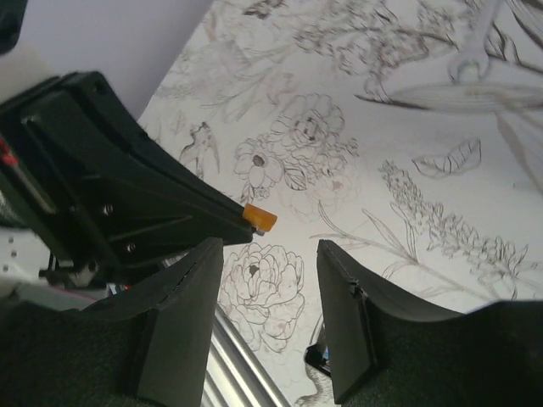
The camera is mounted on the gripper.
- Pixel (144, 177) or pixel (450, 253): which one is farther away from the camera?
= pixel (450, 253)
- Say the depth of pixel (499, 163). Report lengths in inches. Digits only.
= 12.6
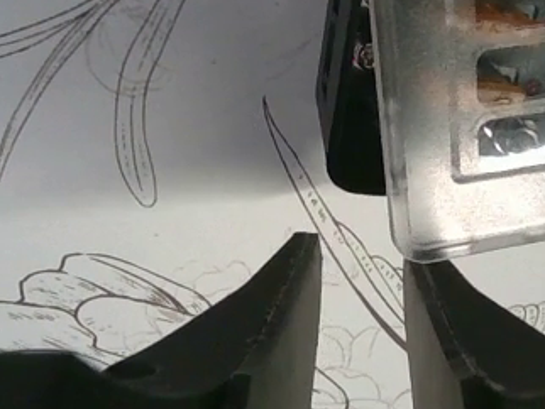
- Pixel (425, 237) or pixel (102, 17): which one is farther away from the camera?
= pixel (102, 17)
- Say the depth of pixel (540, 39). Report lengths in inches. Digits only.
= 4.0
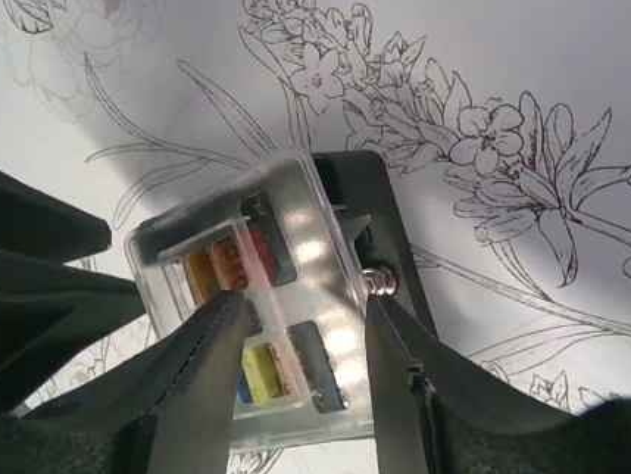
- Pixel (243, 311) or pixel (346, 426): which one is farther away from the camera?
= pixel (346, 426)
- Say the depth of pixel (306, 351). Report lengths in inches. Digits only.
= 6.7
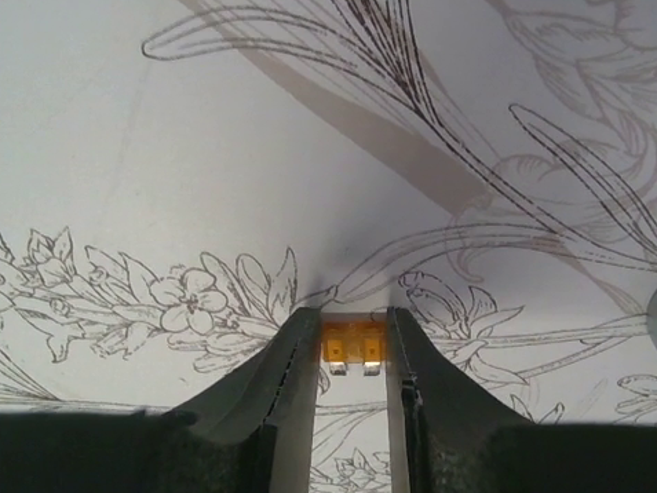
- Pixel (446, 422) or pixel (575, 419): which one is farther away from the camera?
= pixel (575, 419)
- Say the depth of pixel (55, 462). Report lengths in inches. Digits only.
= 1.3
